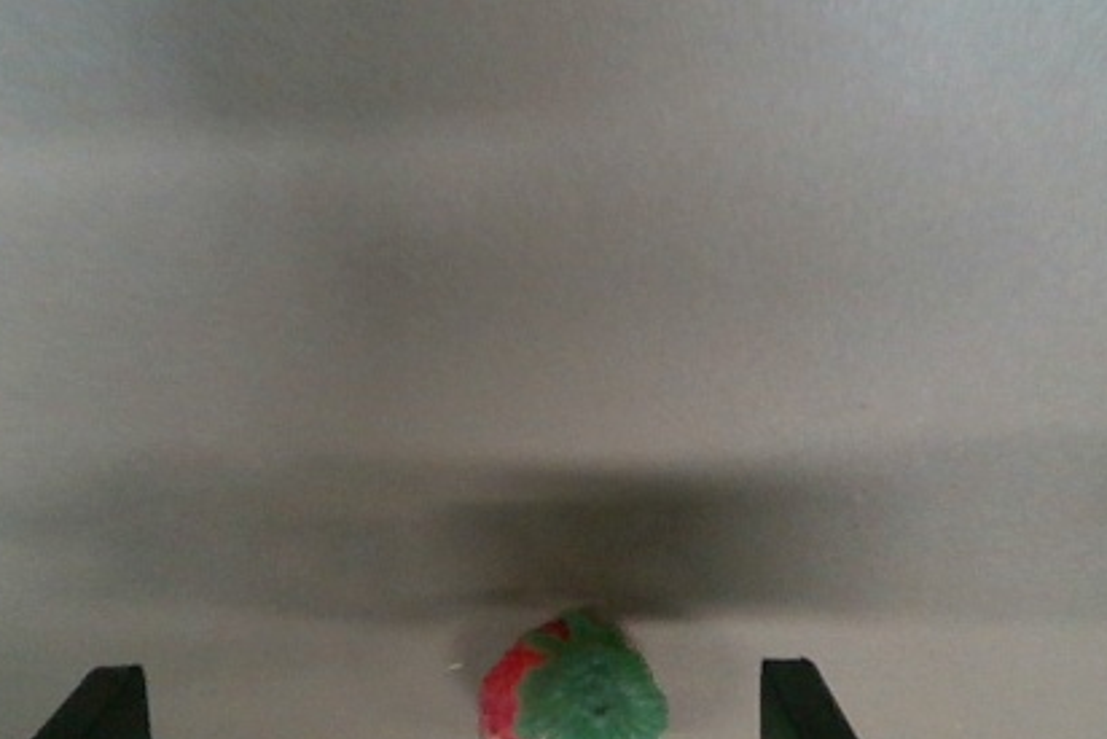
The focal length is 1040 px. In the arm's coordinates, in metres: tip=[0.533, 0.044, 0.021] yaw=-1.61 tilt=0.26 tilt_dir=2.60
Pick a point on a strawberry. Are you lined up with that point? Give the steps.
Strawberry: at (576, 708)
Where the gripper would land: (486, 569)
Offset right in the picture ≈ 0.018 m
Offset up in the picture ≈ -0.011 m
Picture right, in the arm's axes = (cos(yaw), sin(yaw)) = (cos(-1.61), sin(-1.61)) = (-0.039, -0.999)
Picture up, in the arm's axes = (-sin(yaw), cos(yaw)) = (0.999, -0.039)
Move = offset right · picture right + offset up · picture up = 0.018 · (-0.039, -0.999) + (-0.011) · (0.999, -0.039) = (-0.012, -0.018) m
Target = tip + move = (0.533, 0.044) + (-0.012, -0.018) = (0.521, 0.026) m
Distance to move = √((-0.012)² + (-0.018)²) = 0.022 m
Lined up (within 0.02 m)? 0.022 ≥ 0.02, so no
